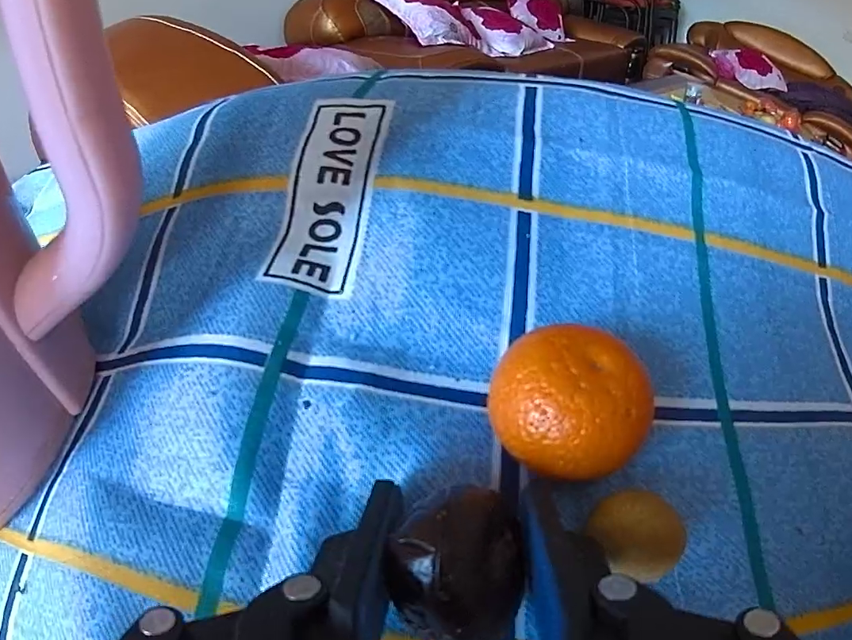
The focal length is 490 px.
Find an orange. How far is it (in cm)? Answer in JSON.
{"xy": [569, 400], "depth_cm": 12.0}
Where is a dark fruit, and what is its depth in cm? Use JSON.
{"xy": [463, 572], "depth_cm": 9.1}
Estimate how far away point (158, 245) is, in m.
0.179
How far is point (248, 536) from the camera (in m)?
0.119
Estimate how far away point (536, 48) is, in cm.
200.4
